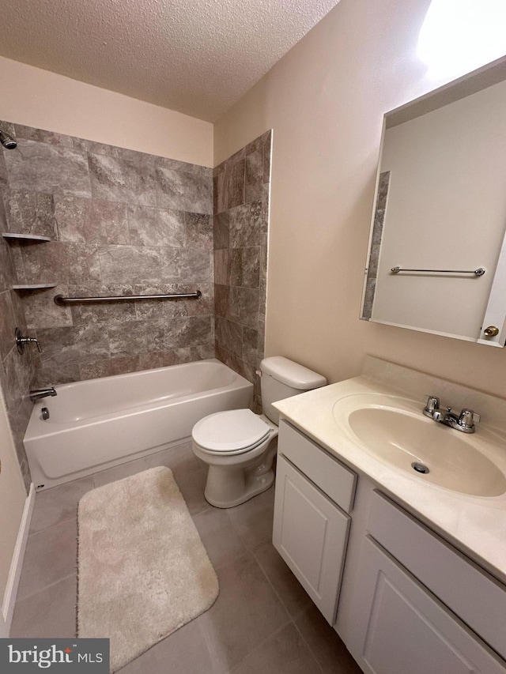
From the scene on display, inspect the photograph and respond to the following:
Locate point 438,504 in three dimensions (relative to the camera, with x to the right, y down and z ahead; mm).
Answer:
(408, 369, 591)

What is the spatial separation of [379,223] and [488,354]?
0.63 m

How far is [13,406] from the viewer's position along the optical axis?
144cm

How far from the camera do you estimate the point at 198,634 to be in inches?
39.3

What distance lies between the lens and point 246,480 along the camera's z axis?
1649 mm

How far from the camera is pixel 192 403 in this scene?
202 centimetres

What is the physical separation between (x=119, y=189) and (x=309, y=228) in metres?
1.55

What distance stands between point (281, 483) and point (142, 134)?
8.35ft

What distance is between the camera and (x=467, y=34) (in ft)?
2.68

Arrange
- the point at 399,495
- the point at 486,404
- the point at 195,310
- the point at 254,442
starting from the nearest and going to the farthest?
1. the point at 399,495
2. the point at 486,404
3. the point at 254,442
4. the point at 195,310

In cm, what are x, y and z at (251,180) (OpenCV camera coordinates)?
(-1, -110, 189)

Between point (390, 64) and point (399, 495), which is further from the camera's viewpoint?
point (390, 64)

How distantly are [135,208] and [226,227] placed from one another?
2.39 feet

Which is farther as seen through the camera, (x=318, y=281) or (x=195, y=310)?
(x=195, y=310)

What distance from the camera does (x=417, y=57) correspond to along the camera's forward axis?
95 cm

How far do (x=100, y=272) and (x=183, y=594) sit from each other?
81.3 inches

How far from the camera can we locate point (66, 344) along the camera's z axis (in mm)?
2082

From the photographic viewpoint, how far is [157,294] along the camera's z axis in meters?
2.35

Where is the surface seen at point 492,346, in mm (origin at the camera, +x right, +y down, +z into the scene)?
(759, 30, 849)

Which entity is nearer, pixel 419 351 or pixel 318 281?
pixel 419 351

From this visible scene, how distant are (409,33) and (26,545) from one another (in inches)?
107

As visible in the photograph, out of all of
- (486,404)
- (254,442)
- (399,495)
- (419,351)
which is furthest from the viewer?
(254,442)

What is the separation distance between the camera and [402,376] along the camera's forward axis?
1.09 metres
